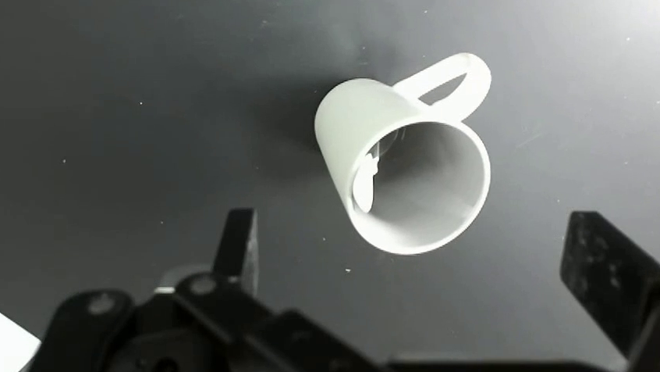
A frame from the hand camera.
camera-to-spoon at 363,186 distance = 32.5 centimetres
the spot at pixel 445,259 camera distance = 51.3 centimetres
real distance the spoon at 363,186 to the spot at pixel 381,39 = 14.4 centimetres
distance from the spot at pixel 290,246 to the spot at pixel 284,299 = 5.2 centimetres
Euclidean distance the spot at pixel 547,287 to the spot at pixel 445,259 = 11.4 centimetres
